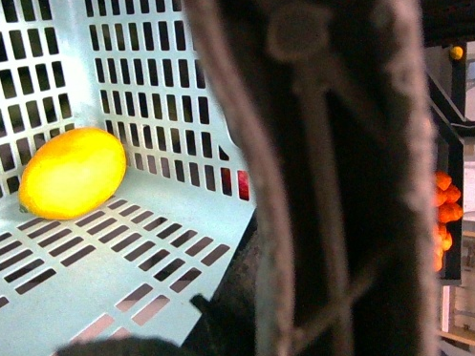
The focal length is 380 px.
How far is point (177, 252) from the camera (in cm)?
26.6
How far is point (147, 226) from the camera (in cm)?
29.3
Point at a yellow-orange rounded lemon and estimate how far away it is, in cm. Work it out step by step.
Location: (73, 172)
Edges: (47, 142), (97, 207)
Size in the image = √((97 − 47)² + (207 − 142)²) = 82 px
Real size ≈ 6.5 cm
Depth = focal length × real size / size in the image = 380 × 6.5 / 82 = 30.1 cm
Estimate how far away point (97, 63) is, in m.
0.324
